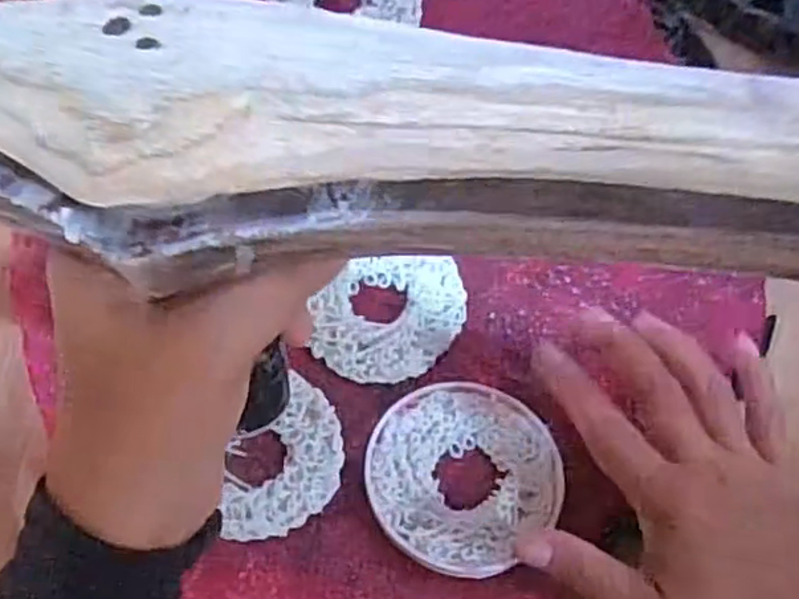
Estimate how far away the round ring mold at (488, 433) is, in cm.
36.1
